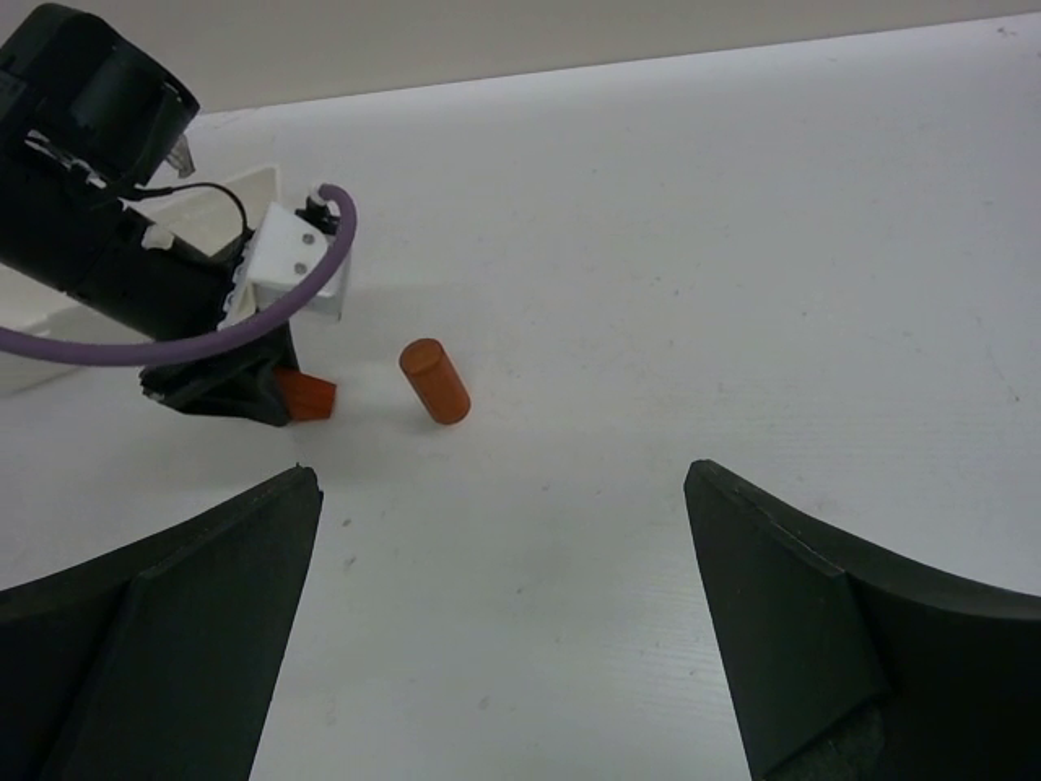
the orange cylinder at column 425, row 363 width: 1.1in.
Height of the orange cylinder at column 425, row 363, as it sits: 2.3in.
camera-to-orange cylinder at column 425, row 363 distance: 15.2in.
